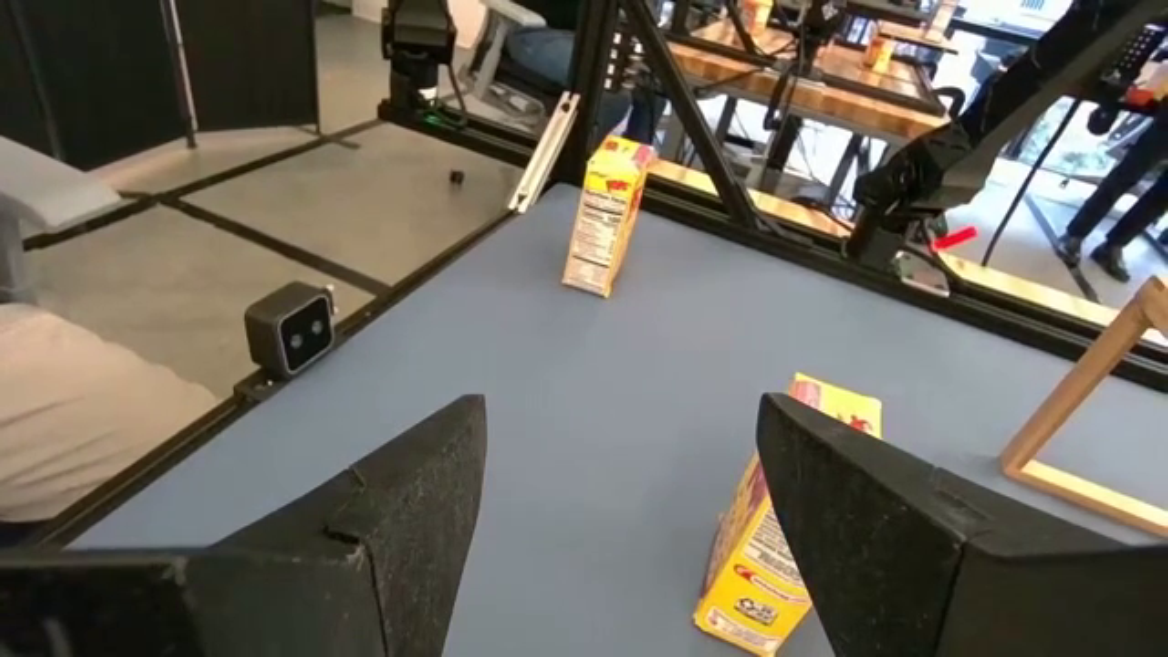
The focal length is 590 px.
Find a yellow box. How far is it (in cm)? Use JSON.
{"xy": [617, 165], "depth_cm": 47.4}
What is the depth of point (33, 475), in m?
0.606
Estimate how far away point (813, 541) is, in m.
0.088
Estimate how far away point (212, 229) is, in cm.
203.3
